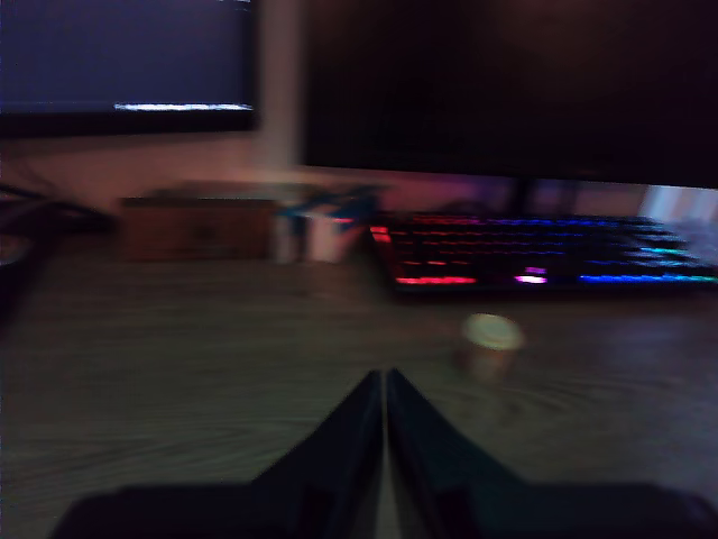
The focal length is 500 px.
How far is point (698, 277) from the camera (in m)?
0.517
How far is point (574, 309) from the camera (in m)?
0.485
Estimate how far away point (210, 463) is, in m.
0.285
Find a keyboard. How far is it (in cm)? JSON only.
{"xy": [430, 252], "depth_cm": 48.1}
